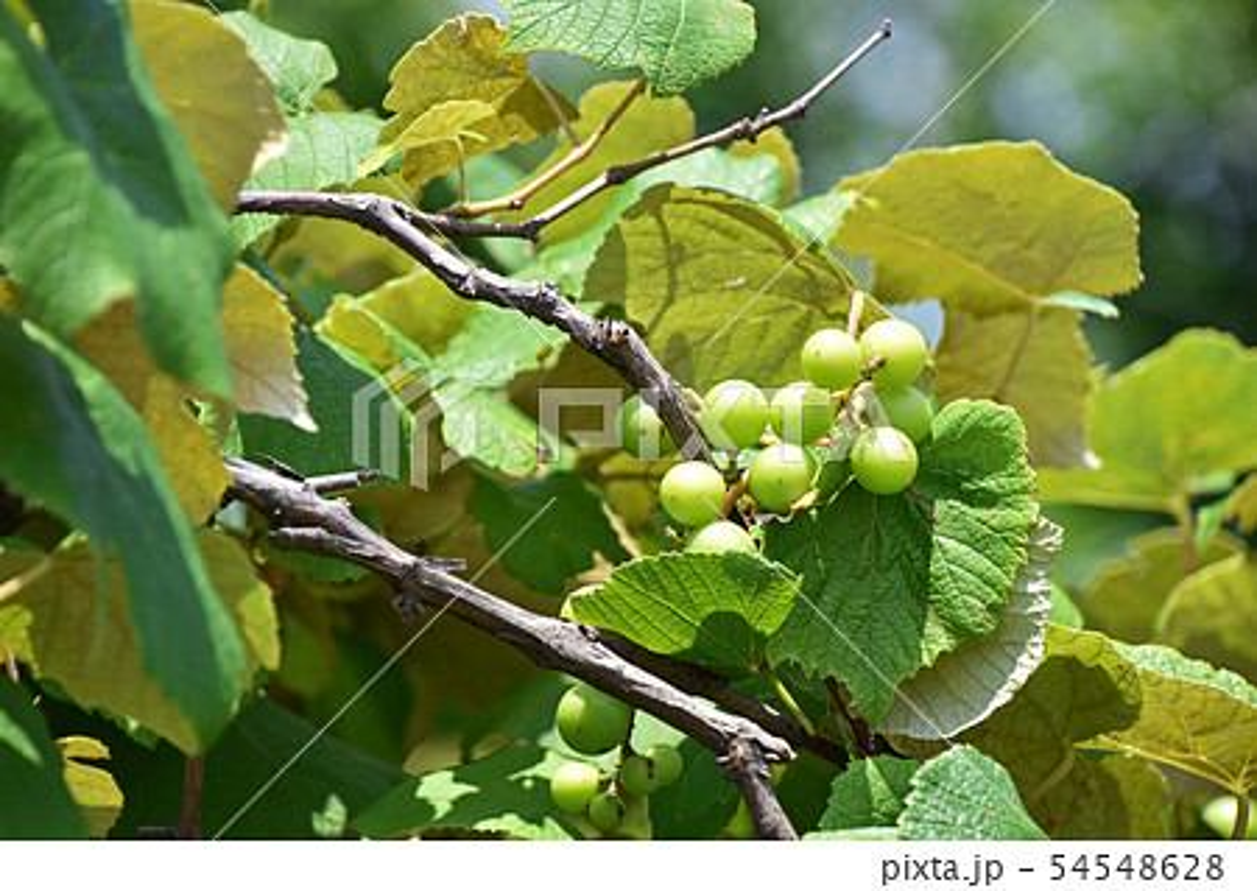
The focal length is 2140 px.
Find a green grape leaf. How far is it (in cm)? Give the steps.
Location: (912, 560)
Opposite edges: (811, 671), (1023, 428)
Apparent size = √((1023 − 811)² + (671 − 428)²) = 322 px
Real size ≈ 7.4 cm
Depth = focal length × real size / apparent size = 2140 × 7.4 / 322 = 49.2 cm
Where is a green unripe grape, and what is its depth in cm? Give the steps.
Location: (593, 719)
Opposite edges: (560, 708), (627, 733)
Apparent size = √((627 − 560)² + (733 − 708)²) = 72 px
Real size ≈ 1.6 cm
Depth = focal length × real size / apparent size = 2140 × 1.6 / 72 = 47.6 cm
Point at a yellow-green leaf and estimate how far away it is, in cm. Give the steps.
Location: (990, 227)
Opposite edges: (844, 216), (1135, 238)
Apparent size = √((1135 − 844)² + (238 − 216)²) = 292 px
Real size ≈ 8.5 cm
Depth = focal length × real size / apparent size = 2140 × 8.5 / 292 = 62.3 cm
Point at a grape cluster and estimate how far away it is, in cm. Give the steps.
Location: (797, 431)
Opposite edges: (660, 492), (928, 358)
Apparent size = √((928 − 660)² + (492 − 358)²) = 300 px
Real size ≈ 6.9 cm
Depth = focal length × real size / apparent size = 2140 × 6.9 / 300 = 49.2 cm
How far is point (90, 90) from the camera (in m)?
0.373
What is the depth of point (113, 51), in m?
0.377
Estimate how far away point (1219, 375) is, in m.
0.745
